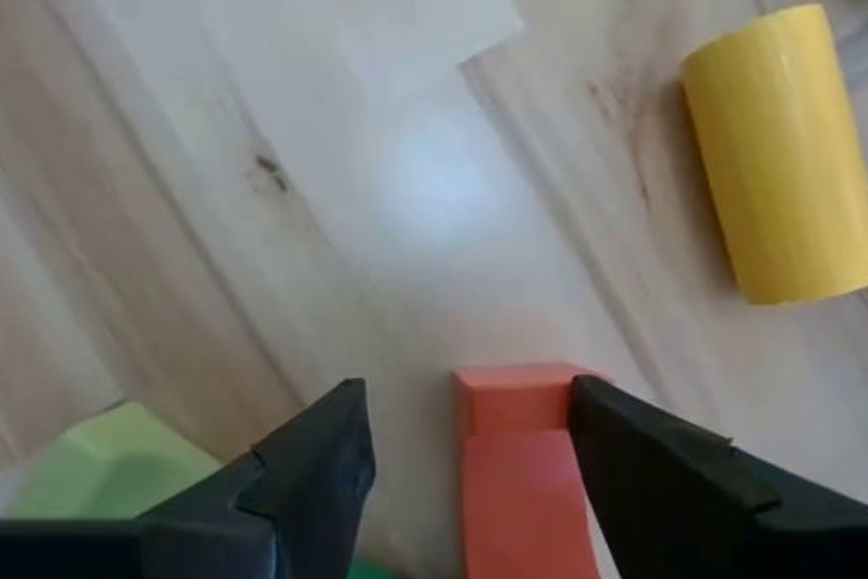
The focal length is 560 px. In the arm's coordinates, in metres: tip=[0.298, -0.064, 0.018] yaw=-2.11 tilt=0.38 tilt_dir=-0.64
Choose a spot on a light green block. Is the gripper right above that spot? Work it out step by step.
Light green block: pixel (113, 465)
Spot straight below the gripper: (479, 403)
Offset right in the image ≈ -0.071 m
Offset up in the image ≈ -0.012 m
Image right, in the arm's axes = (cos(yaw), sin(yaw)) = (cos(-2.11), sin(-2.11)) = (-0.513, -0.858)
Image up, in the arm's axes = (-sin(yaw), cos(yaw)) = (0.858, -0.513)
Move = offset right · image right + offset up · image up = -0.071 · (-0.513, -0.858) + (-0.012) · (0.858, -0.513) = (0.026, 0.067) m
Goal = tip + move = (0.298, -0.064) + (0.026, 0.067) = (0.324, 0.003) m
Distance to move = √(0.026² + 0.067²) = 0.072 m
Lined up (within 0.02 m)? 0.072 ≥ 0.02, so no
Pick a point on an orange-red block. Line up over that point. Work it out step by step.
Orange-red block: pixel (528, 484)
Spot straight below the gripper: (479, 403)
Offset right in the image ≈ 0.012 m
Offset up in the image ≈ -0.018 m
Image right, in the arm's axes = (cos(yaw), sin(yaw)) = (cos(-2.11), sin(-2.11)) = (-0.513, -0.858)
Image up, in the arm's axes = (-sin(yaw), cos(yaw)) = (0.858, -0.513)
Move = offset right · image right + offset up · image up = 0.012 · (-0.513, -0.858) + (-0.018) · (0.858, -0.513) = (-0.022, -0.001) m
Goal = tip + move = (0.298, -0.064) + (-0.022, -0.001) = (0.276, -0.065) m
Distance to move = √((-0.022)² + (-0.001)²) = 0.022 m
Lined up to begin with (within 0.02 m)? 0.022 ≥ 0.02, so no
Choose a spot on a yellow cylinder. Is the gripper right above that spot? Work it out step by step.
Yellow cylinder: pixel (783, 154)
Spot straight below the gripper: (479, 403)
Offset right in the image ≈ 0.064 m
Offset up in the image ≈ 0.051 m
Image right, in the arm's axes = (cos(yaw), sin(yaw)) = (cos(-2.11), sin(-2.11)) = (-0.513, -0.858)
Image up, in the arm's axes = (-sin(yaw), cos(yaw)) = (0.858, -0.513)
Move = offset right · image right + offset up · image up = 0.064 · (-0.513, -0.858) + 0.051 · (0.858, -0.513) = (0.011, -0.081) m
Goal = tip + move = (0.298, -0.064) + (0.011, -0.081) = (0.309, -0.145) m
Distance to move = √(0.011² + (-0.081)²) = 0.082 m
Lined up (within 0.02 m)? 0.082 ≥ 0.02, so no
